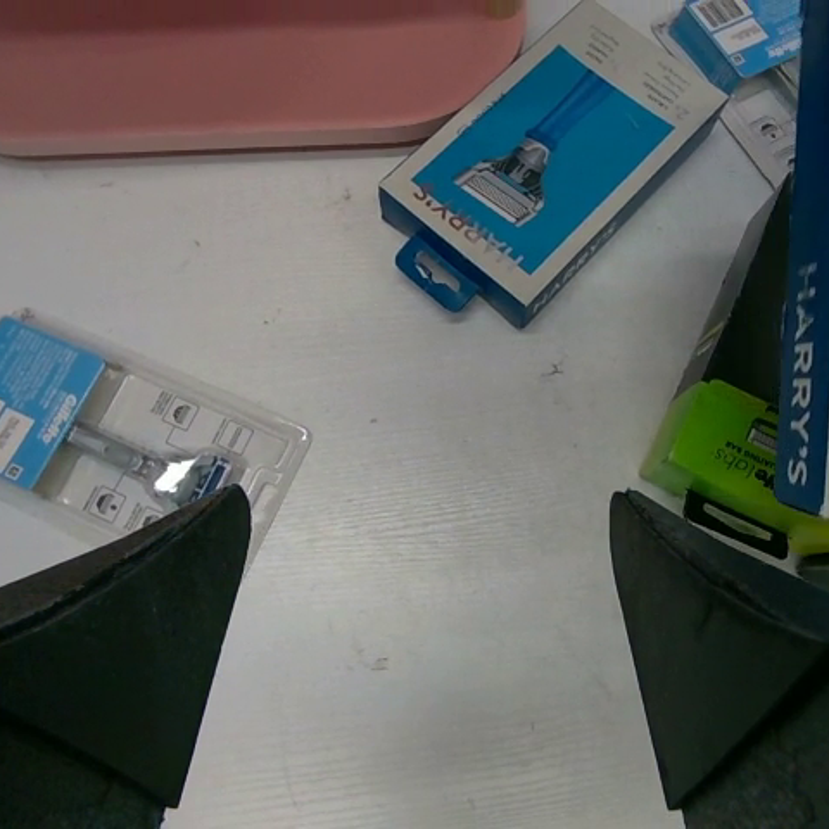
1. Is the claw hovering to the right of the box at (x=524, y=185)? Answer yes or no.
No.
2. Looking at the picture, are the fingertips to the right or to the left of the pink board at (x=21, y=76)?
right
